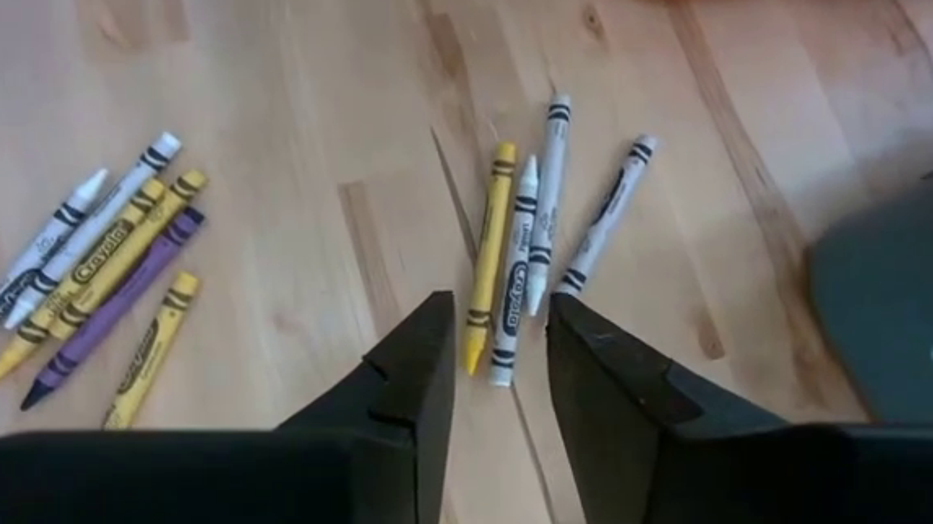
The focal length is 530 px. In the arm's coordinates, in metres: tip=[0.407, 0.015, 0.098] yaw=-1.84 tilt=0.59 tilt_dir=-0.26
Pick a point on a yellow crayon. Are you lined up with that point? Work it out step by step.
Yellow crayon: at (481, 310)
Where the gripper would land: (490, 339)
Gap right in the picture ~ -0.003 m
Gap up in the picture ~ 0.011 m
Picture right, in the arm's axes = (cos(yaw), sin(yaw)) = (cos(-1.84), sin(-1.84)) = (-0.266, -0.964)
Picture up, in the arm's axes = (-sin(yaw), cos(yaw)) = (0.964, -0.266)
Move = gap right * picture right + gap up * picture up = -0.003 * (-0.266, -0.964) + 0.011 * (0.964, -0.266) = (0.011, 0.000) m
Goal = tip + move = (0.407, 0.015) + (0.011, 0.000) = (0.418, 0.015) m
Length of the move = sqrt(0.011**2 + 0.000**2) = 0.011 m
Lined up (within 0.02 m)? 0.011 < 0.02, so yes
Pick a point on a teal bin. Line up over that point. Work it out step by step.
Teal bin: at (896, 262)
Where the gripper would land: (490, 339)
Gap right in the picture ~ 0.125 m
Gap up in the picture ~ 0.022 m
Picture right, in the arm's axes = (cos(yaw), sin(yaw)) = (cos(-1.84), sin(-1.84)) = (-0.266, -0.964)
Picture up, in the arm's axes = (-sin(yaw), cos(yaw)) = (0.964, -0.266)
Move = gap right * picture right + gap up * picture up = 0.125 * (-0.266, -0.964) + 0.022 * (0.964, -0.266) = (-0.012, -0.126) m
Goal = tip + move = (0.407, 0.015) + (-0.012, -0.126) = (0.395, -0.111) m
Length of the move = sqrt((-0.012)**2 + (-0.126)**2) = 0.127 m
Lined up before moving (within 0.02 m)? 0.127 >= 0.02, so no
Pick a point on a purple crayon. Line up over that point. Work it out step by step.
Purple crayon: at (179, 230)
Where the gripper would land: (490, 339)
Gap right in the picture ~ -0.120 m
Gap up in the picture ~ 0.040 m
Picture right, in the arm's axes = (cos(yaw), sin(yaw)) = (cos(-1.84), sin(-1.84)) = (-0.266, -0.964)
Picture up, in the arm's axes = (-sin(yaw), cos(yaw)) = (0.964, -0.266)
Move = gap right * picture right + gap up * picture up = -0.120 * (-0.266, -0.964) + 0.040 * (0.964, -0.266) = (0.070, 0.105) m
Goal = tip + move = (0.407, 0.015) + (0.070, 0.105) = (0.477, 0.120) m
Length of the move = sqrt(0.070**2 + 0.105**2) = 0.126 m
Lined up before moving (within 0.02 m)? 0.126 >= 0.02, so no
